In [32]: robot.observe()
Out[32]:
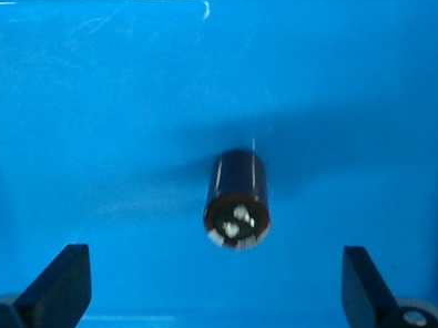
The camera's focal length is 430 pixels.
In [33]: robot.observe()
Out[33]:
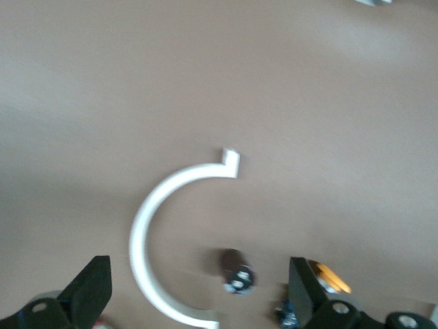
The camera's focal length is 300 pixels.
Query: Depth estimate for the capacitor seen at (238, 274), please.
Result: About 11.1in from the camera.
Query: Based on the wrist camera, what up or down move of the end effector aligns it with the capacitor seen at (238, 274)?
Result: Approximately 2.2in down.
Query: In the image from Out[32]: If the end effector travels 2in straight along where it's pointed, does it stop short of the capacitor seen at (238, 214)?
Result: No
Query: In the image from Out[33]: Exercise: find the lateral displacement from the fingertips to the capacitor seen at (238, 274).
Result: That's 1.1in right.
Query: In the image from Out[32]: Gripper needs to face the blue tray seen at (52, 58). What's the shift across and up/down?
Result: 3.4in left and 3.2in up should do it.
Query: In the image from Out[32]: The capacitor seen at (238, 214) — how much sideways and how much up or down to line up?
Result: Correction is 0.3in right and 0.5in up.
